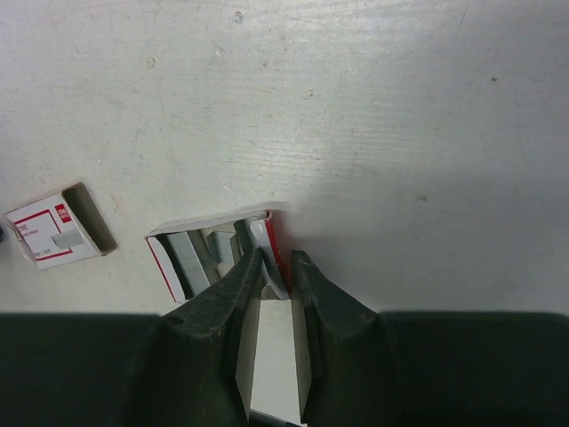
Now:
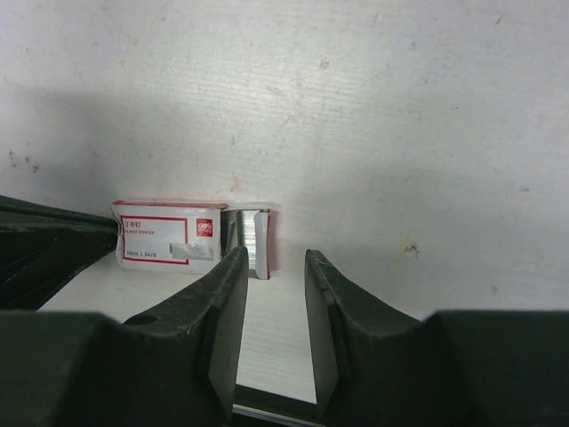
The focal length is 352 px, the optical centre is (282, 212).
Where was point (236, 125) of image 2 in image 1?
[96, 144]
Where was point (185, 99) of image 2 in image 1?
[46, 121]
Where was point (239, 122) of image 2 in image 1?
[97, 140]
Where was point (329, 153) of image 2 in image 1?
[186, 167]
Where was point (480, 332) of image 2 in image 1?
on the gripper
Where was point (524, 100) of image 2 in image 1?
[397, 71]
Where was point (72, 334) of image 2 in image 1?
on the gripper
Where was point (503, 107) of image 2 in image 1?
[370, 85]
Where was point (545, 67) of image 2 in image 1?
[420, 15]
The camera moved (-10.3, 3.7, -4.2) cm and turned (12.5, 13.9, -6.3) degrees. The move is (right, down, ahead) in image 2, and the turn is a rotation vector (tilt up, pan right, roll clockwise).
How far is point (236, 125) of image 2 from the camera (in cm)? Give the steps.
In image 1: (96, 144)
Lens distortion: small
With the camera's turn undone = (96, 144) rotated by (-12.5, -13.9, 6.3) degrees = (-18, 189)
Disparity in x = -18 - 236 = -254 px
Pixels from centre = -18 - 282 = -300 px
Depth = (focal length · move right - pixels from centre · move ahead) / disparity = (352 · (-10.3) - (-300) · (-4.2)) / (-254) = (-3625.6 - 1260) / (-254) = -4885.6 / (-254) = 19.2 cm
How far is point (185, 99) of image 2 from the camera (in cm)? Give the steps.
In image 1: (46, 121)
Lens distortion: small
With the camera's turn undone = (46, 121) rotated by (-12.5, -13.9, 6.3) degrees = (-79, 154)
Disparity in x = -79 - 185 = -264 px
Pixels from centre = -79 - 282 = -361 px
Depth = (focal length · move right - pixels from centre · move ahead) / disparity = (352 · (-10.3) - (-361) · (-4.2)) / (-264) = (-3625.6 - 1516.2) / (-264) = -5141.8 / (-264) = 19.5 cm
